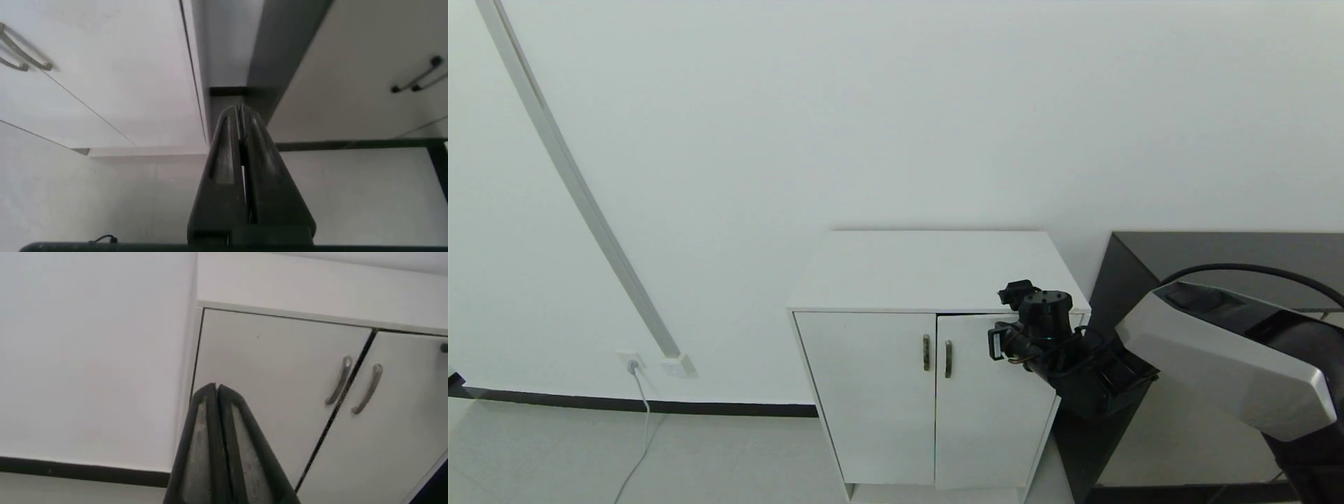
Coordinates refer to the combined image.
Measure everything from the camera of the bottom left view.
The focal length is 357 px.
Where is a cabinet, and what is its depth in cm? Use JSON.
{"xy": [330, 293], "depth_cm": 46.4}
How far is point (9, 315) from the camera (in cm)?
66.7
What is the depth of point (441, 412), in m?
0.50
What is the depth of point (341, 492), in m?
0.62
